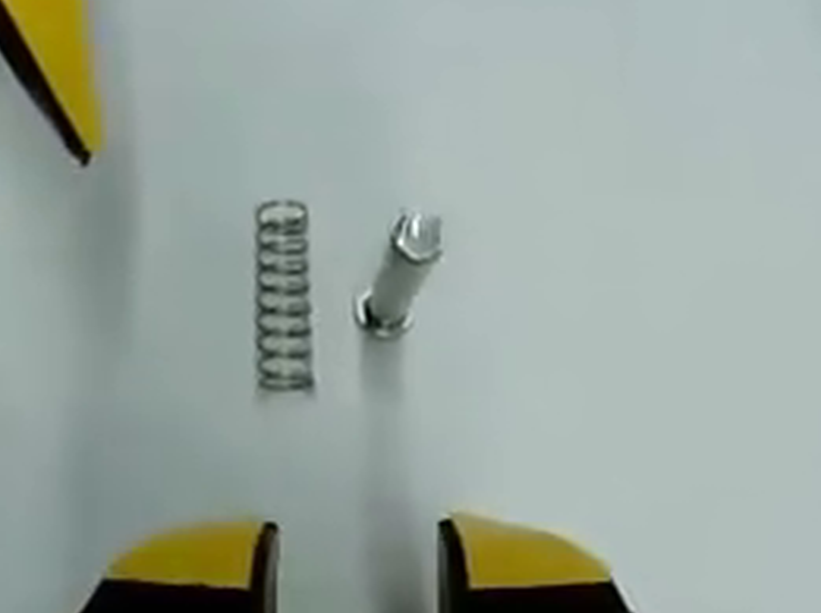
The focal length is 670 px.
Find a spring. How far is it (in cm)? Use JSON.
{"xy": [284, 315], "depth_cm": 18.5}
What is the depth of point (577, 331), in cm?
18.9
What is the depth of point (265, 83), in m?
0.218
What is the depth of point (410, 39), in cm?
22.9
